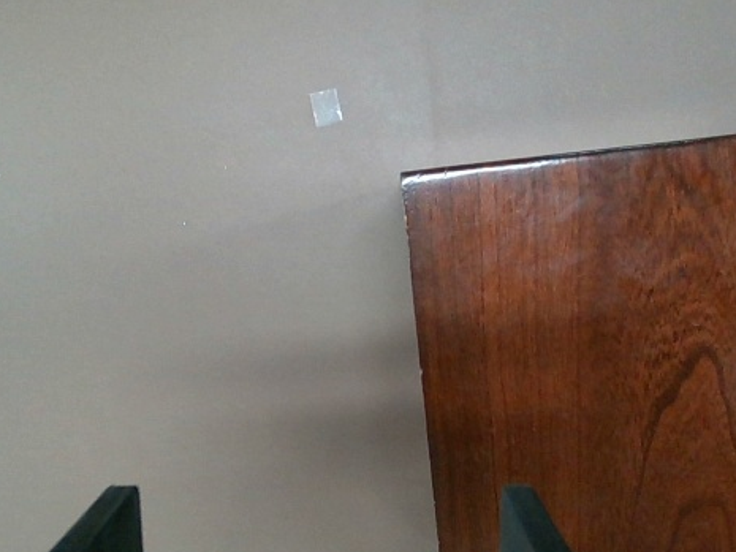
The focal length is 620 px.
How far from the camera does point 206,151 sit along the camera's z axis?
552 millimetres

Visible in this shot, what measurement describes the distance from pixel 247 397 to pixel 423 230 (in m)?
0.31

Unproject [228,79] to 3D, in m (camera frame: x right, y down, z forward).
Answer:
(-0.124, -0.175, 0.544)

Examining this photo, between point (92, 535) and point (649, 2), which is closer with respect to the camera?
point (92, 535)

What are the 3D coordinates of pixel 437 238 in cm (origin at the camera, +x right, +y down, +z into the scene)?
(3.8, -2.1, 34.1)

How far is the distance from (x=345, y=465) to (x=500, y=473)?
25.2 cm

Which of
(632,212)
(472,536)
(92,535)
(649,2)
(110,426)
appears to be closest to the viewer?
(92,535)

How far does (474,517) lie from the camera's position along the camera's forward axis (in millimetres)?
358

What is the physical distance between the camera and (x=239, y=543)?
1.943 ft

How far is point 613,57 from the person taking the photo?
0.53 m

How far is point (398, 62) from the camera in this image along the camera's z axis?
0.54 meters

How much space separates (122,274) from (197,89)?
18.4 centimetres

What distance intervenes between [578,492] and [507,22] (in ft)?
1.26

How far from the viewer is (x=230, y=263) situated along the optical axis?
0.56m

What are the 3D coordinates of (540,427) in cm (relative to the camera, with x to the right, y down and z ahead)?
(9.8, 8.7, 35.0)

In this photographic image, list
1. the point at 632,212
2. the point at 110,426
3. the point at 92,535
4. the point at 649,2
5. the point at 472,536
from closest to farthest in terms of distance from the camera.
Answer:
the point at 92,535 → the point at 632,212 → the point at 472,536 → the point at 649,2 → the point at 110,426

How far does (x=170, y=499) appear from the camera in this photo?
591 mm

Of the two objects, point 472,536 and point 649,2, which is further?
point 649,2

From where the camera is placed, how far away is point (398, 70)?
53.6cm

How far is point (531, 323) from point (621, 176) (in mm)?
93

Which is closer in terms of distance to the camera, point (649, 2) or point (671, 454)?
point (671, 454)

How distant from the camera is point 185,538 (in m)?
0.59

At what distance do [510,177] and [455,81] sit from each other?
9.07 inches
